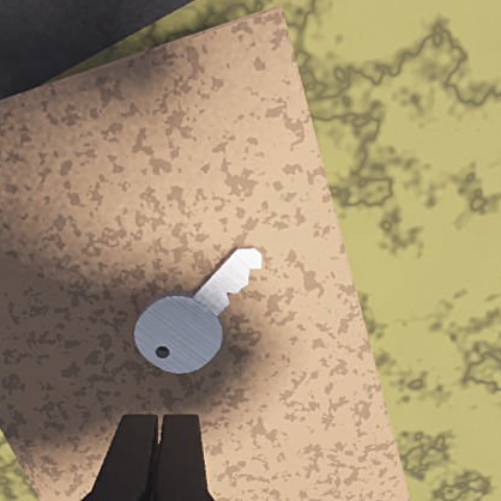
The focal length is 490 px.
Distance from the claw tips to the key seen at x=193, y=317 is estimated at 4 centimetres.
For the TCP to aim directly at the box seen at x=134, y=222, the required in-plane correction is 1 centimetre left and 3 centimetres up.
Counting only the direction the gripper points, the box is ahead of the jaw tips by 5 centimetres.
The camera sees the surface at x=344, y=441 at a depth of 15 centimetres.
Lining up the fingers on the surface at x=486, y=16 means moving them 10 centimetres right and 9 centimetres up.
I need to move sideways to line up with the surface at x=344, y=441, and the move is 5 centimetres right.
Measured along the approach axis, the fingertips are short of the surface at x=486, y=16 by 10 centimetres.
